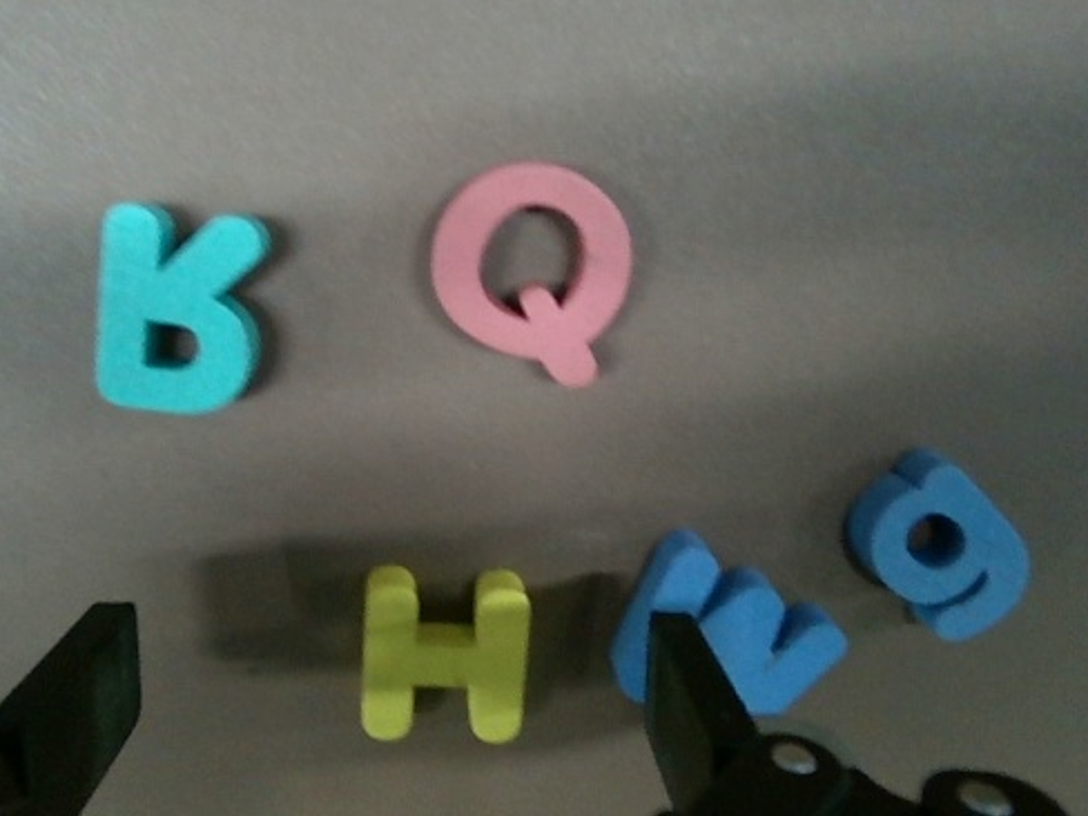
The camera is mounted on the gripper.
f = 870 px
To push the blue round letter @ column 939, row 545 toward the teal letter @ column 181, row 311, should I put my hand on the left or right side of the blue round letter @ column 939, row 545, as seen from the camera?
right

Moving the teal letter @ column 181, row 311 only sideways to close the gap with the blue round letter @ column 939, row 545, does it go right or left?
right

